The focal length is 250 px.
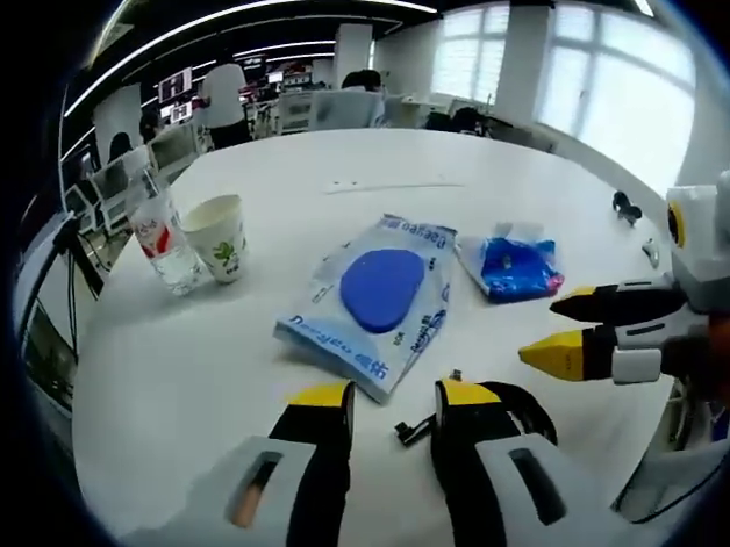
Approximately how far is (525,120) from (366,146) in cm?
260.9

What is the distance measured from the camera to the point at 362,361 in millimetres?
185

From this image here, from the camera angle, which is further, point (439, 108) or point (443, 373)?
point (439, 108)

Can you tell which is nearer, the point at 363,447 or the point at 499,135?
the point at 363,447

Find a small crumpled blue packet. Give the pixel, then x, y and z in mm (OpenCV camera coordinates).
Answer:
(514, 267), at (182, -8, 262)

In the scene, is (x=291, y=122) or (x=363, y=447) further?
(x=291, y=122)

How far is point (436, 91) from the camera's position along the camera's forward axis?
10.672 ft

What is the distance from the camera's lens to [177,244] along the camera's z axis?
20.5cm

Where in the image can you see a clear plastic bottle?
(164,243)

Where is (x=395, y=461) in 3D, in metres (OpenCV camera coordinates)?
(0.019, 0.132, 0.135)

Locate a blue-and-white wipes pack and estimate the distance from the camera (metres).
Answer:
(380, 302), 0.227 metres

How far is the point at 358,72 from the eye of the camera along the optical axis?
1.434 metres

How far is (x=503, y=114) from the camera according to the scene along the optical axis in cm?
221.0

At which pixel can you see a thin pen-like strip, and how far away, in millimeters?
(392,184), 449 millimeters

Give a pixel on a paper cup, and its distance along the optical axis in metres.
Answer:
[219, 236], 0.211 metres

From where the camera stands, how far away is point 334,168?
507 mm

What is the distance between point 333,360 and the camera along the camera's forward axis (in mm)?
177

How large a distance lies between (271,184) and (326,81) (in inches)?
229.28

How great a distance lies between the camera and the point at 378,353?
19.6cm

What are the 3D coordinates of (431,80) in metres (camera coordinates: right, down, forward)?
(1.071, -3.389, 3.212)

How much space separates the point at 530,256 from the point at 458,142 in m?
0.747

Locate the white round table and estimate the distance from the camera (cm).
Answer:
(223,365), 18.4 cm

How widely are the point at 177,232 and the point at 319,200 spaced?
0.242 m
